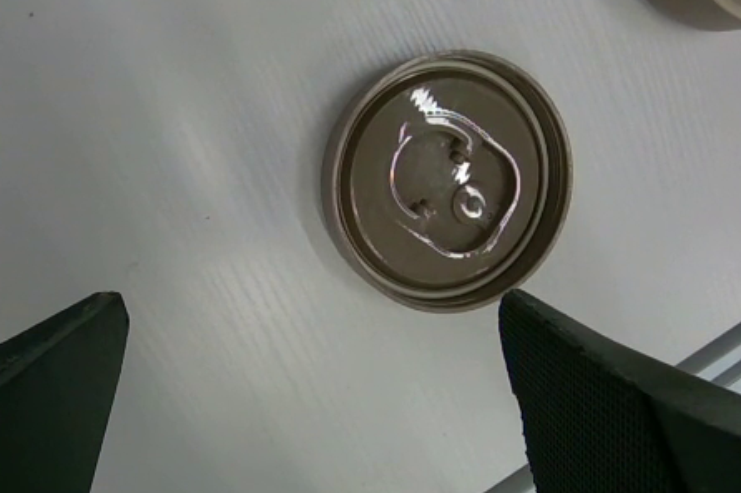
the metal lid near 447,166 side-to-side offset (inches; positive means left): -2.5
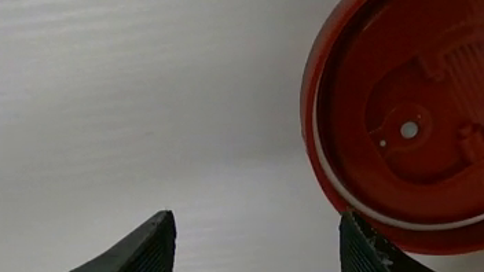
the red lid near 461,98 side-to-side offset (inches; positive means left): -3.0
